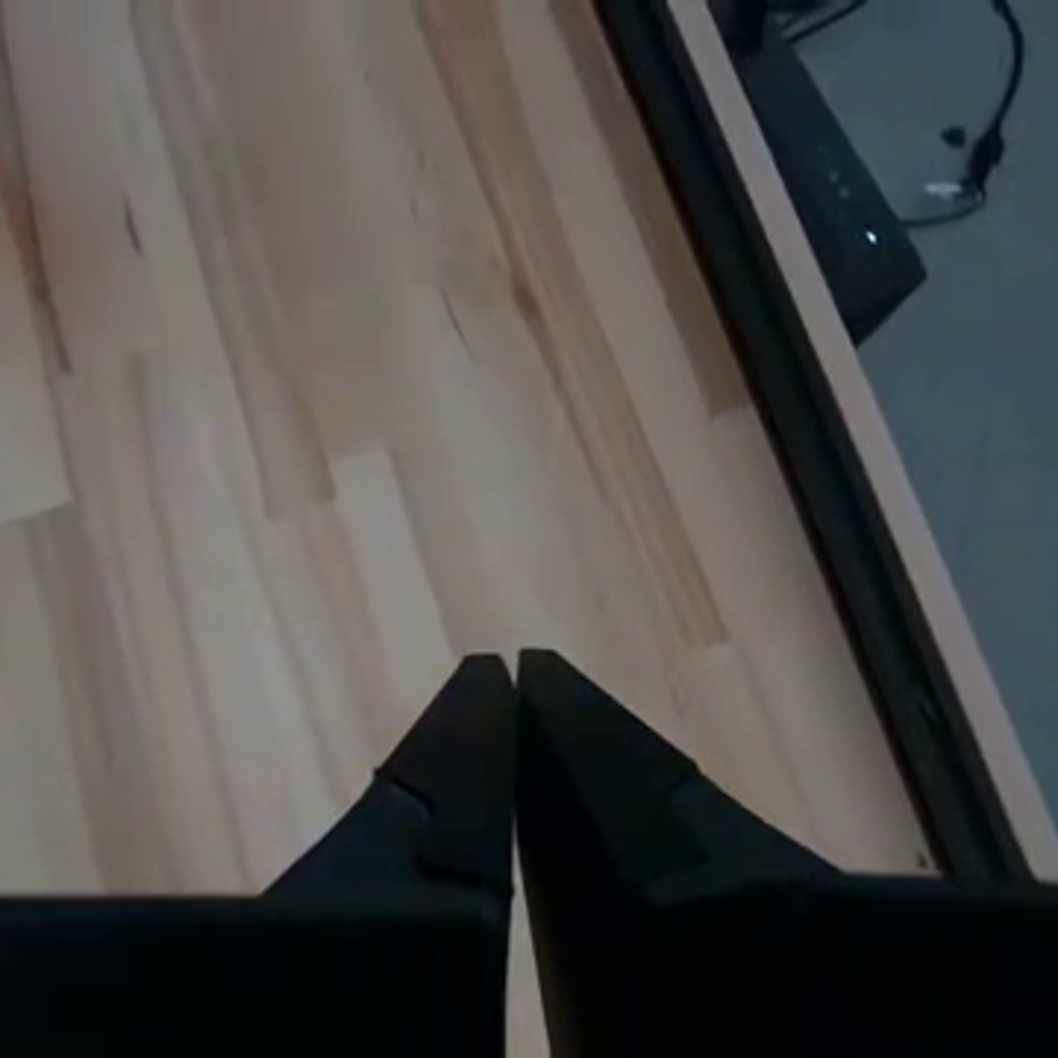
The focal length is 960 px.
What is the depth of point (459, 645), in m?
0.343
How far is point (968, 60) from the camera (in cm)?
129.0
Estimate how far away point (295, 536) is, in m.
0.354
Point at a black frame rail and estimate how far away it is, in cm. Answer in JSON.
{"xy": [862, 562], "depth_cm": 32.4}
